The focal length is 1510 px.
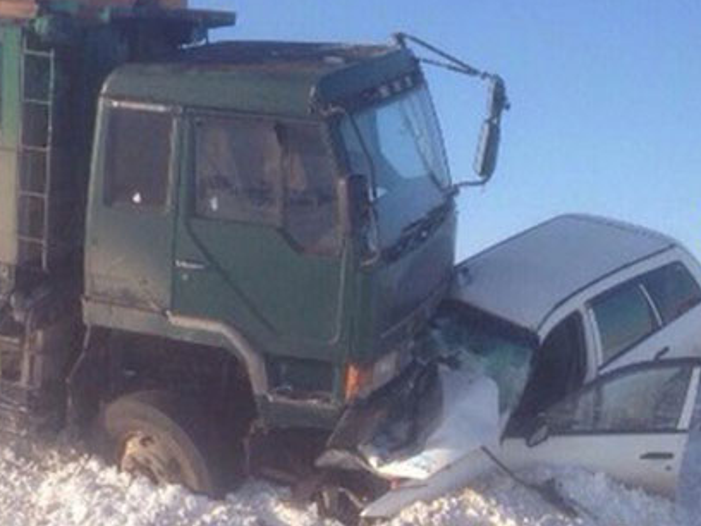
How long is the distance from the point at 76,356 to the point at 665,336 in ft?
12.8

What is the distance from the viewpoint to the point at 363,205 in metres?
8.36

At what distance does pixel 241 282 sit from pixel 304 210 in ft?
1.89

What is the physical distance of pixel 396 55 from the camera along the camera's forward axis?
9677 millimetres

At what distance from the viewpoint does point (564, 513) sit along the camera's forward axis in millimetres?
8887

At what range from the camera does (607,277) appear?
33.3ft

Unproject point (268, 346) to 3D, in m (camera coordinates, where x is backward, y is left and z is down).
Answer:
(-8.70, 0.47, 0.48)

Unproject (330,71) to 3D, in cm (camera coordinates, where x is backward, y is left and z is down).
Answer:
(-870, 12, -110)

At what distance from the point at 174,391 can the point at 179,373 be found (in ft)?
0.38

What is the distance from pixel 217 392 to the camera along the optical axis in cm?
938

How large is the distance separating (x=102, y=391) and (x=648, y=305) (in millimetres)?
3688

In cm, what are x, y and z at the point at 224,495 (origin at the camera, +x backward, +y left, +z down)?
(-904, 76, 140)

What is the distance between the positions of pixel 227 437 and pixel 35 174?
2.01 meters

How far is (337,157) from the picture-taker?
8.45 m

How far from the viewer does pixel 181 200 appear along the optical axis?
881 cm

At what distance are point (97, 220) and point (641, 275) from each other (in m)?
3.74

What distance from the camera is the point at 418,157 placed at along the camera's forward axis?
31.3 feet

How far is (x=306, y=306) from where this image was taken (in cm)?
859
